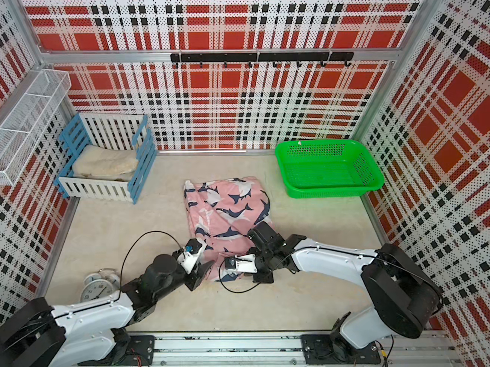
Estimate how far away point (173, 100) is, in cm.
109.0
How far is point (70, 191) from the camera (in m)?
1.067
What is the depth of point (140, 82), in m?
1.017
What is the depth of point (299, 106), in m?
1.116
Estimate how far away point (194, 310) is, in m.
0.824
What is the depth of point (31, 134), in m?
0.708
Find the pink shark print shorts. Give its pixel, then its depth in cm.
(222, 214), 103.2 cm
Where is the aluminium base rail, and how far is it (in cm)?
(160, 364), 73.1 cm
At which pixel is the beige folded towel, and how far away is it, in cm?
(92, 161), 114.0 cm
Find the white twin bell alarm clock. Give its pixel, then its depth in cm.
(100, 284), 83.2 cm
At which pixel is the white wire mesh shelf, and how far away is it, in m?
(4, 156), 0.705 m
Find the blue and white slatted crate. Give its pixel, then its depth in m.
(106, 155), 1.175 m
